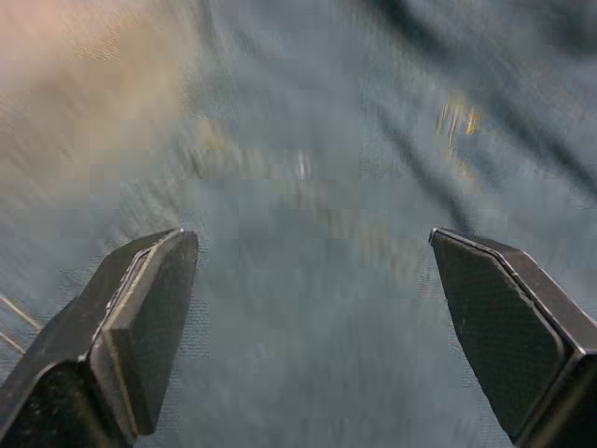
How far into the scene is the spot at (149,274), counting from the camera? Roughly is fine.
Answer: Roughly 7 cm from the viewpoint.
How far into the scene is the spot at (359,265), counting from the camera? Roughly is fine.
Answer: Roughly 15 cm from the viewpoint.
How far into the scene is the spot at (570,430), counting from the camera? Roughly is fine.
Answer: Roughly 6 cm from the viewpoint.
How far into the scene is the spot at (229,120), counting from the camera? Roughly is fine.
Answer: Roughly 17 cm from the viewpoint.
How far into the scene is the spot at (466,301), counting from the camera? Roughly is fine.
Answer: Roughly 8 cm from the viewpoint.
